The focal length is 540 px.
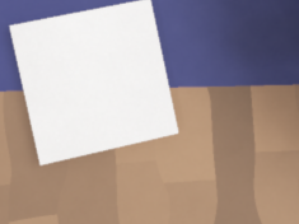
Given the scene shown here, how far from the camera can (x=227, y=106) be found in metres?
0.215

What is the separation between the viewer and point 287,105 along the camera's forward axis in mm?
217

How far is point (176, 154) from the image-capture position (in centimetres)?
21.6

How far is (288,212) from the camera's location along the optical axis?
221 millimetres

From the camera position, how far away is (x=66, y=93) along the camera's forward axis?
20.7cm

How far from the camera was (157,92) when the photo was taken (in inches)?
8.21
